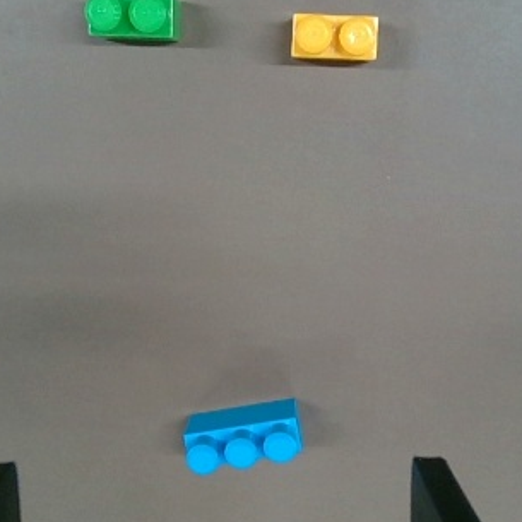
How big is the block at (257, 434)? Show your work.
Real size ≈ 9.4 cm
Endpoints: (186, 446), (299, 428)
Size in the image = sqrt((299 - 186)^2 + (446 - 428)^2) = 114 px
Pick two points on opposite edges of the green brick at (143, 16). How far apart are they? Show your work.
Real size ≈ 6.7 cm
Endpoints: (86, 15), (180, 18)
Size in the image = sqrt((180 - 86)^2 + (18 - 15)^2) = 94 px
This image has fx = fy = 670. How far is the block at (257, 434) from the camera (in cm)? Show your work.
Distance = focal length * real size / size in the image = 670 * 9.4 / 114 = 55.2 cm
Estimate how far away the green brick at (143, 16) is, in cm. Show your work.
Distance = focal length * real size / size in the image = 670 * 6.7 / 94 = 47.8 cm
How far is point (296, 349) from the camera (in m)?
0.567
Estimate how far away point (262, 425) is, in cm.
54.5
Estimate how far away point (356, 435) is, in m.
0.581
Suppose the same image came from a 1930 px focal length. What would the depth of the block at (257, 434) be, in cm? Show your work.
Distance = focal length * real size / size in the image = 1930 * 9.4 / 114 = 159.1 cm
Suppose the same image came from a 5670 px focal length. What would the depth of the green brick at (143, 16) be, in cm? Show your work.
Distance = focal length * real size / size in the image = 5670 * 6.7 / 94 = 404.1 cm
